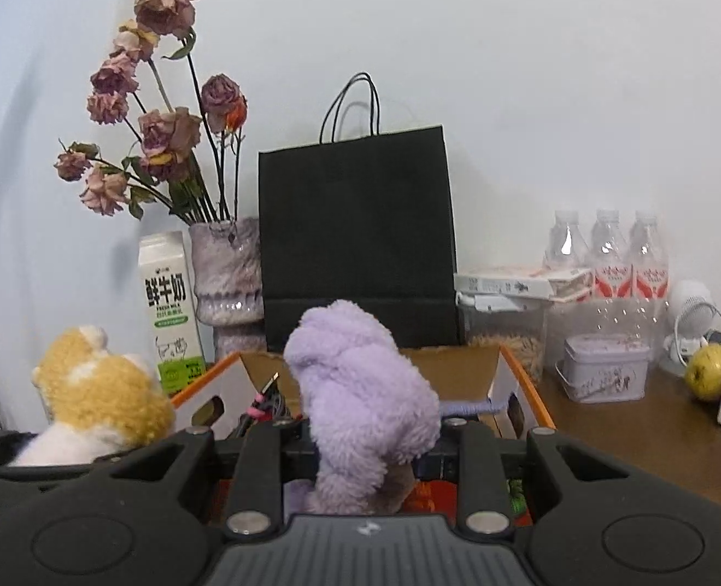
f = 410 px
From where this photo was taken, how far away is point column 546, row 329?

The camera sees point column 546, row 329 at a depth of 0.453 m.

How far is point column 281, row 168 to point column 396, row 226?

From point column 281, row 168 to point column 396, row 226 it is 0.171 m.

what depth is point column 70, row 299 at

Point column 70, row 299 lies at roughly 0.834 m from the camera.

How far is point column 281, row 168 from where the picture was taken?

Point column 281, row 168 sits 0.507 m from the camera.

